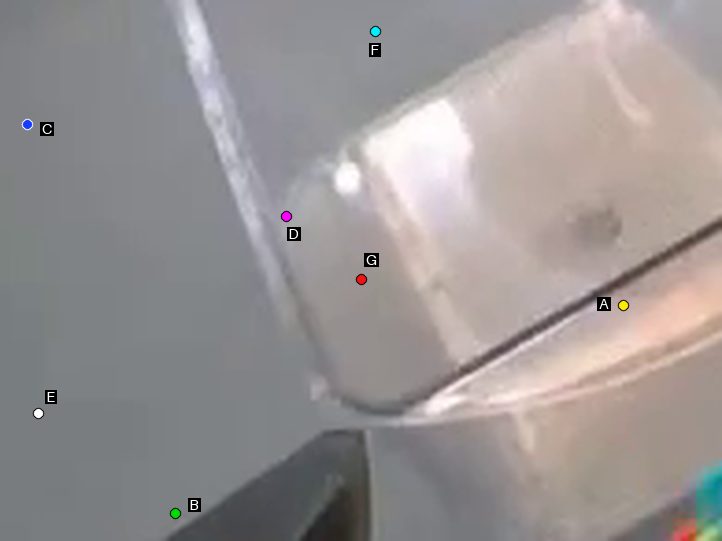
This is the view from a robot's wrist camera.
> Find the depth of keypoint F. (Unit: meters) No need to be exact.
That's 0.47 m.
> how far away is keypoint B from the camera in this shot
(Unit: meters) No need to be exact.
It's 0.39 m away.
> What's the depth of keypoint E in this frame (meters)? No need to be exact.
Around 0.46 m.
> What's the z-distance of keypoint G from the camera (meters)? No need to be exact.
Close to 0.42 m.
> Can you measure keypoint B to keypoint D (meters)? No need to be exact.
I'd say 0.12 m.
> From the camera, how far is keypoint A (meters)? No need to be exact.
I'd say 0.25 m.
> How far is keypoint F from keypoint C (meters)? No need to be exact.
That's roughly 0.20 m.
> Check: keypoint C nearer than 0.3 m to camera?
Nope.
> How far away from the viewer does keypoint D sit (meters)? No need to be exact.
Roughly 0.46 m from the viewpoint.
